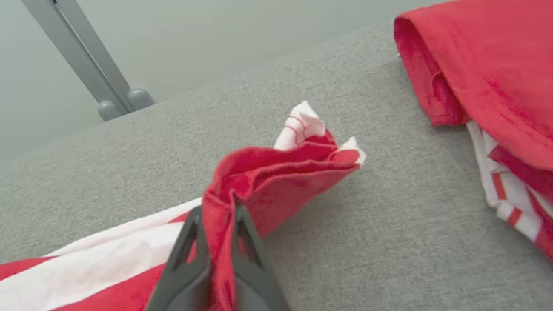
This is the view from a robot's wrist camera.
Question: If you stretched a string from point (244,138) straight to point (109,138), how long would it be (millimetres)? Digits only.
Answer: 149

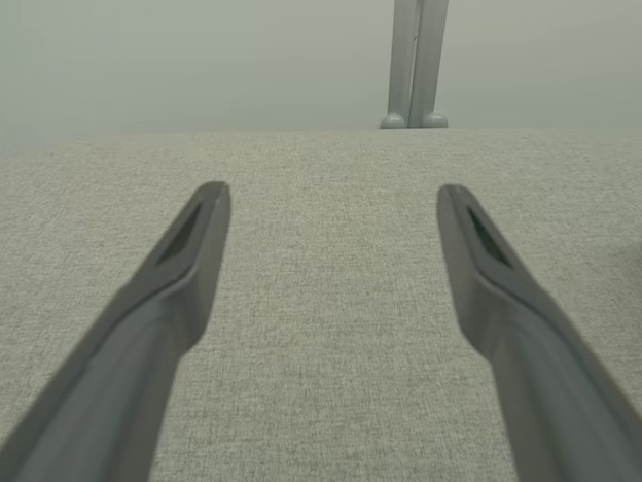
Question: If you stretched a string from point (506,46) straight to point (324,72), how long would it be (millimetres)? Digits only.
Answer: 268

